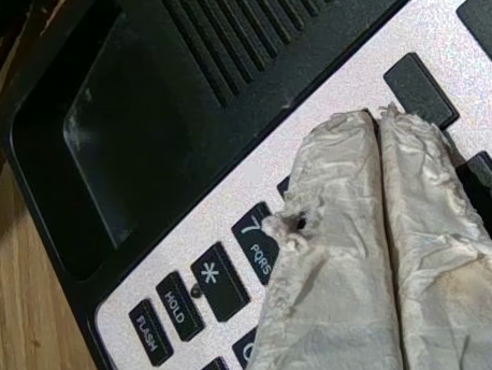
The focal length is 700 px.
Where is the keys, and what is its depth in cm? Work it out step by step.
Pixel: (420, 90)
Edges: (396, 64), (444, 130)
Size in pixels = sqrt((444 - 396)^2 + (130 - 64)^2) = 82 px
Real size ≈ 1.5 cm
Distance from the camera = focal length * real size / size in pixels = 700 * 1.5 / 82 = 12.8 cm
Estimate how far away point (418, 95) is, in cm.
12.3
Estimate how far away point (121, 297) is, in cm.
17.1
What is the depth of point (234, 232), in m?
0.147
